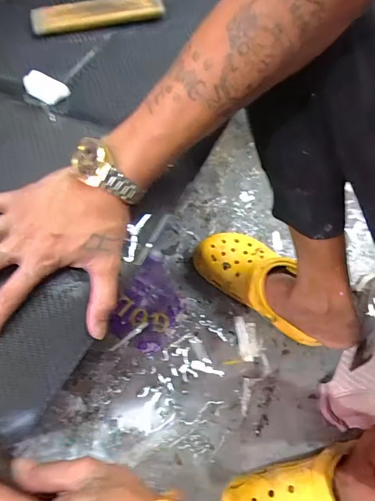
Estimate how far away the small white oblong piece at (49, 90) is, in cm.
38.7
